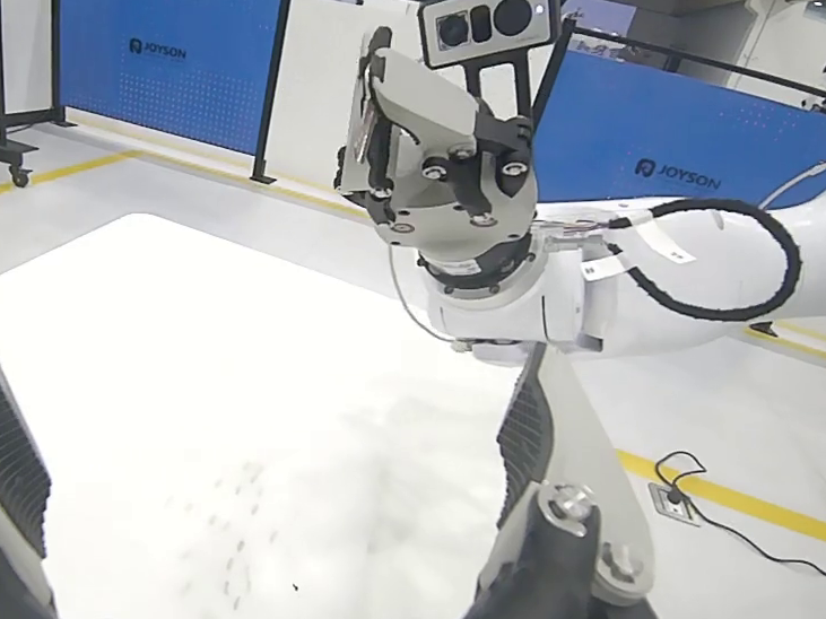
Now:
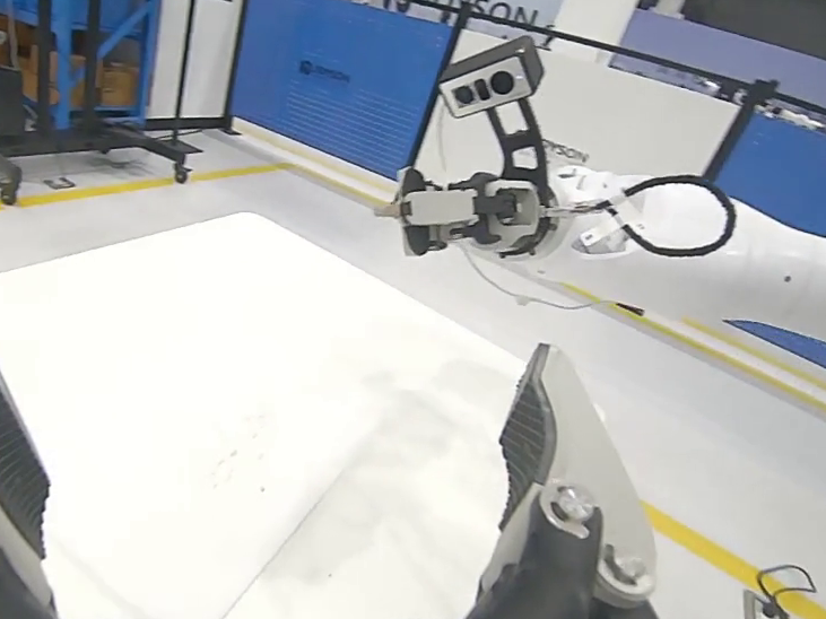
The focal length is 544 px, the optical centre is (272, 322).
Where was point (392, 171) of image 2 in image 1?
[243, 146]
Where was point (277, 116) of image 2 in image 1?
[113, 101]
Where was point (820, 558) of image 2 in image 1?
[699, 439]
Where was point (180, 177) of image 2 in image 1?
[19, 181]
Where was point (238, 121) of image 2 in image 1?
[71, 111]
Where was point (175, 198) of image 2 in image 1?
[19, 205]
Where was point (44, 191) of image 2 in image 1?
out of view
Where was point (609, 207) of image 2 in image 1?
moved
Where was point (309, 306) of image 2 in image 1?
[252, 307]
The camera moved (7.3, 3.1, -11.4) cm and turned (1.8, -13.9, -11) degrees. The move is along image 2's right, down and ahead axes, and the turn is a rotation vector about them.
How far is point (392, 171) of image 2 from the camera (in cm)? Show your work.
Same point in image 1: (243, 146)
Lens distortion: small
Without the rotation = (243, 146) rotated by (-1.8, 13.9, 11) degrees = (408, 171)
Shift in x = 408 − 392 = 16 px
Pixels from centre = 408 − 272 = 136 px
Depth = (focal length × move right − pixels from centre × move ahead) ÷ shift = (544 × 7.3 − 136 × (-11.4)) ÷ 16 = (3971.2 − (-1550.4)) ÷ 16 = 5521.6 ÷ 16 = 345.1 cm
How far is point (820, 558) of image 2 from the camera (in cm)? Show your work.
Same point in image 1: (699, 439)
Lens distortion: too large to triangulate
Depth by eye ≈ 152.3 cm
